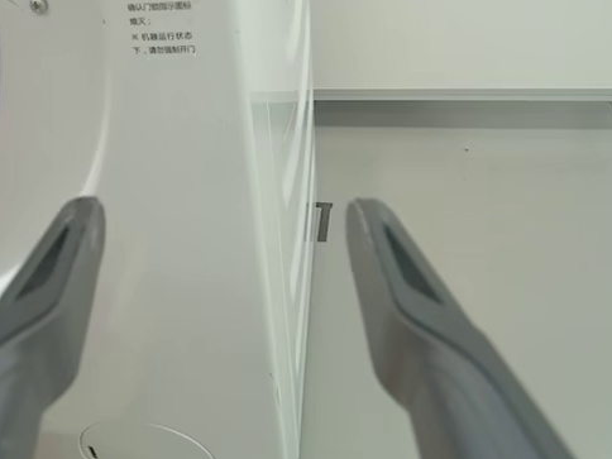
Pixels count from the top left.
[INFO] measured distance the spot at pixel [44, 386] to the spot at pixel [601, 363] (centimetres): 71.8
[INFO] measured distance the spot at pixel [144, 104] to the spot at pixel [33, 79] (centimetres): 6.9
[INFO] measured distance the spot at pixel [245, 91] to the spot at pixel [79, 253] (centimetres): 20.9
